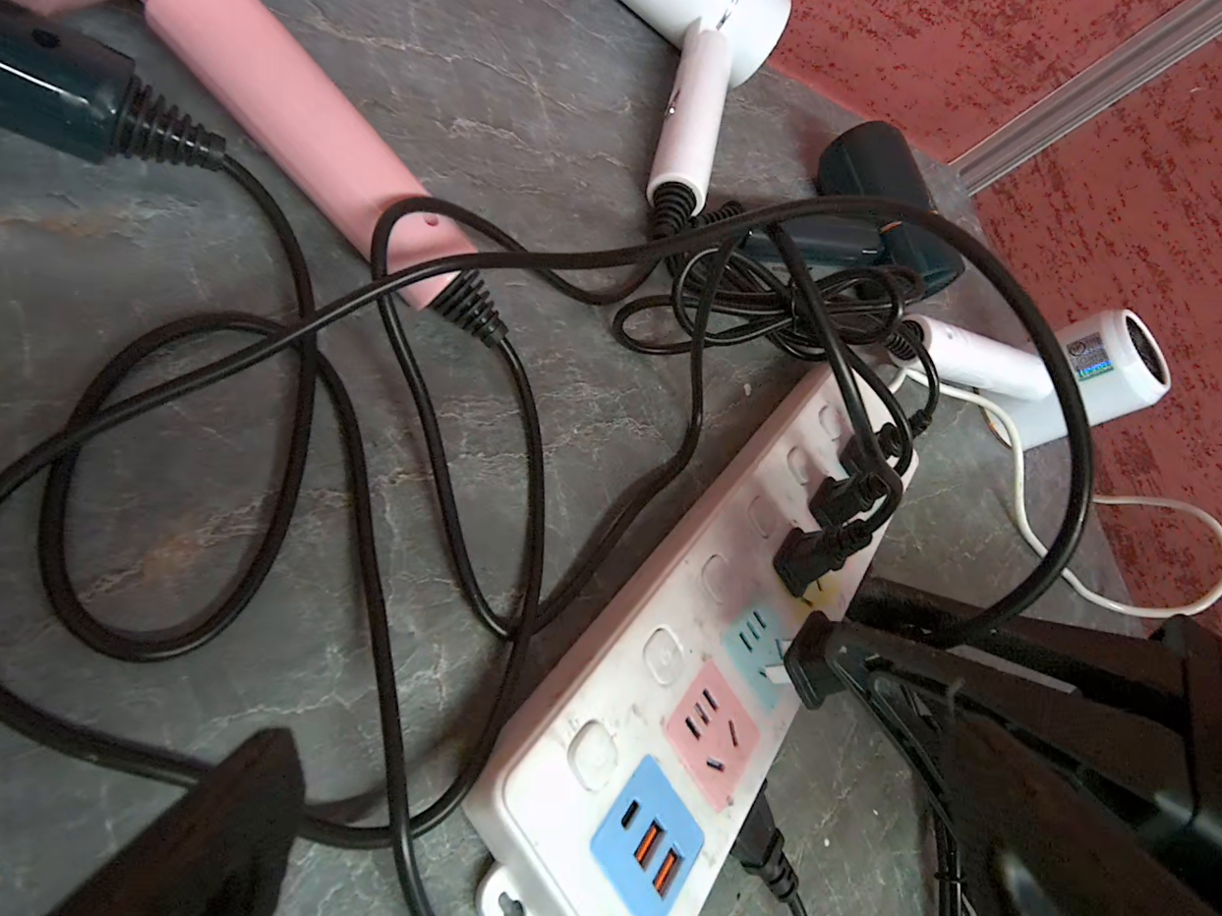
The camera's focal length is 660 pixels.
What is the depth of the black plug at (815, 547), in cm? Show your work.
Actual span ≈ 3.6 cm
Edges: (778, 576), (849, 522)
Apparent span = √((849 − 778)² + (576 − 522)²) = 89 px
Depth = focal length × actual span ÷ apparent span = 660 × 3.6 ÷ 89 = 26.7 cm
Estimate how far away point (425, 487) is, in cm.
23.6
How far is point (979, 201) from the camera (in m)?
0.782
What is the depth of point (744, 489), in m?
0.292
